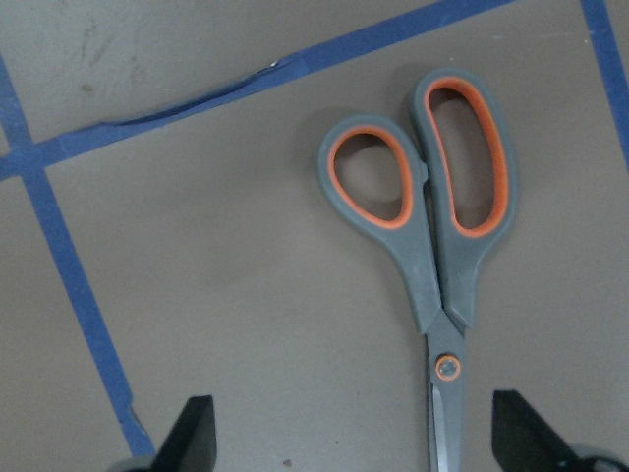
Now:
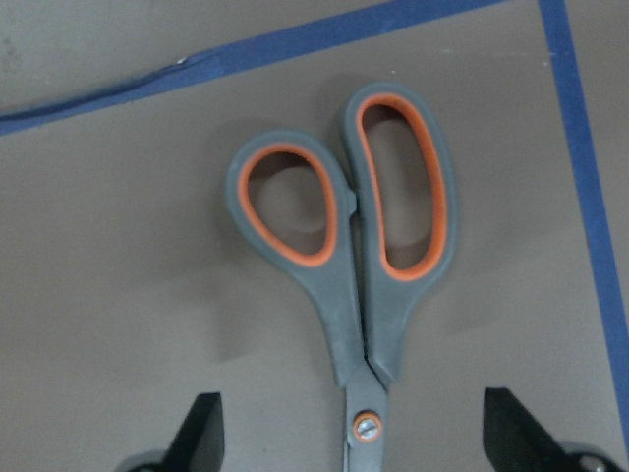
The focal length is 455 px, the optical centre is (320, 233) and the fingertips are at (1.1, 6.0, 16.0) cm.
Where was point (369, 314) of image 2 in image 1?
[443, 268]
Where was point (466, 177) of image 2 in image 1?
[521, 145]
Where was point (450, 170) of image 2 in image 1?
[508, 139]
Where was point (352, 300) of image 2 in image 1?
[428, 256]
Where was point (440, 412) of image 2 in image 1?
[511, 354]
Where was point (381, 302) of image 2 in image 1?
[454, 257]
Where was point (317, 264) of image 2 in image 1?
[397, 226]
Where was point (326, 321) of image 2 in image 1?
[407, 275]
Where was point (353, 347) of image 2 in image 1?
[432, 298]
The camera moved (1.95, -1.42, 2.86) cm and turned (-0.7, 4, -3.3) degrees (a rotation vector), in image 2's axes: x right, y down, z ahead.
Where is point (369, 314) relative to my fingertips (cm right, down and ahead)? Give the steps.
Same point in image 1: (443, 268)
Lens distortion: small
Without the rotation = (443, 268) rotated by (0.7, -4, 3.3) degrees = (407, 268)
Disparity in y = 268 - 314 = -46 px
Pixels from centre = 268 - 233 = 35 px
Depth = (focal length × move down - pixels from centre × move ahead) / disparity = (455 × (-1.42) - 35 × 2.86) / (-46) = (-646.1 - 100.1) / (-46) = -746.2 / (-46) = 16.2 cm
Right of the camera = (x - centre x) × depth / focal length = (369 - 320) × 16.2 / 455 = 1.7 cm
Down from the camera = (y - centre y) × depth / focal length = (314 - 233) × 16.2 / 455 = 2.9 cm
From the fingertips = (right, down, depth) - fingertips = (1.7, 2.9, 16.2) - (1.1, 6.0, 16.0) = (0.6, -3.1, 0.2) cm
Between the fingers? no
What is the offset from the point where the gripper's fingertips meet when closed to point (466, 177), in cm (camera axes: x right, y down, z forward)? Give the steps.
Same point in image 1: (521, 145)
Lens distortion: small
Without the rotation = (521, 145) rotated by (0.7, -4, 3.3) degrees = (489, 152)
Disparity in y = 152 - 177 = -25 px
Pixels from centre = 152 - 233 = -81 px
Depth = (focal length × move down - pixels from centre × move ahead) / disparity = (455 × (-1.42) - (-81) × 2.86) / (-25) = (-646.1 - (-231.66)) / (-25) = -414.44 / (-25) = 16.6 cm
Right of the camera = (x - centre x) × depth / focal length = (466 - 320) × 16.6 / 455 = 5.3 cm
Down from the camera = (y - centre y) × depth / focal length = (177 - 233) × 16.6 / 455 = -2.0 cm
From the fingertips = (right, down, depth) - fingertips = (5.3, -2.0, 16.6) - (1.1, 6.0, 16.0) = (4.2, -8.0, 0.6) cm
Between the fingers? no
